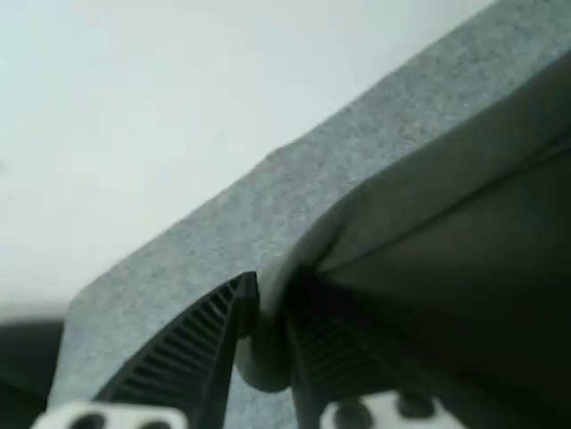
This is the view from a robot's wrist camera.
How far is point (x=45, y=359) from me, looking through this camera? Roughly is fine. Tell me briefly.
21 in or so.
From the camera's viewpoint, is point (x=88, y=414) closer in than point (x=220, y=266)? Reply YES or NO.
YES
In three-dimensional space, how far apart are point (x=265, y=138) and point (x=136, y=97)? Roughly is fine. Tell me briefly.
Around 5 in.
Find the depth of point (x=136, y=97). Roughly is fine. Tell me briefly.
I'd say 14 in.
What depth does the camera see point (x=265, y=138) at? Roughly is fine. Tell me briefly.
That's 16 in.
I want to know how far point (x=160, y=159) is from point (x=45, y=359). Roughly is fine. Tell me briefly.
Close to 13 in.
